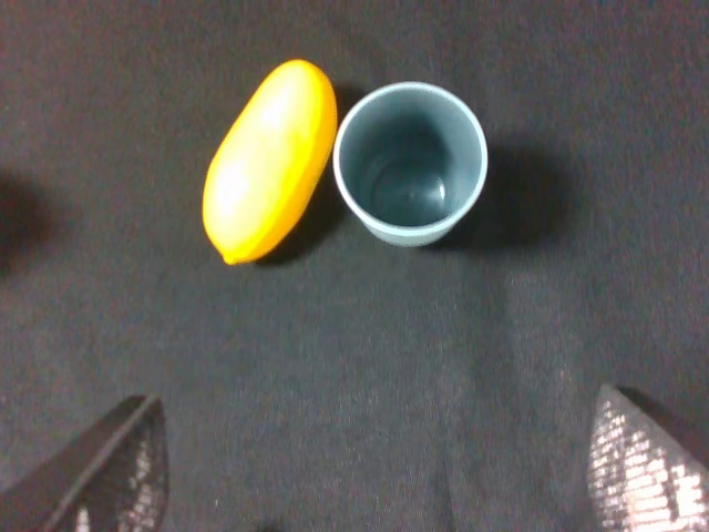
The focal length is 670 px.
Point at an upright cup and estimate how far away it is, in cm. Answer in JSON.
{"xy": [410, 162], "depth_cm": 42.2}
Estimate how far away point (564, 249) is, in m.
0.416
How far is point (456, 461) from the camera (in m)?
0.411
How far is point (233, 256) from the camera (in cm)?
39.5
